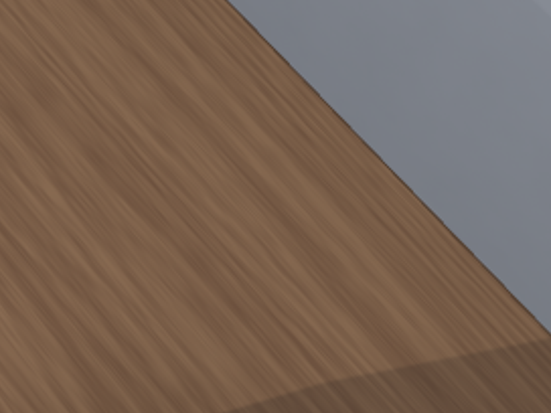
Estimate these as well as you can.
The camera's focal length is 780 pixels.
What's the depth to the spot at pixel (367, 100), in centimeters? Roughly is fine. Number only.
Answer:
77
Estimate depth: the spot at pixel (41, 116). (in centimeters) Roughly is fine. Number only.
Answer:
22
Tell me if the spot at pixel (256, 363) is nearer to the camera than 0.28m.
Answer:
Yep
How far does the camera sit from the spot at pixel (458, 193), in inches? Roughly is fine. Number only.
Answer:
30
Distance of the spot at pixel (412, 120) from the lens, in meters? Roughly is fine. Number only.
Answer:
0.74
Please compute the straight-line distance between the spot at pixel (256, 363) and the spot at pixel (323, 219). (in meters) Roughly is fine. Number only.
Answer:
0.05
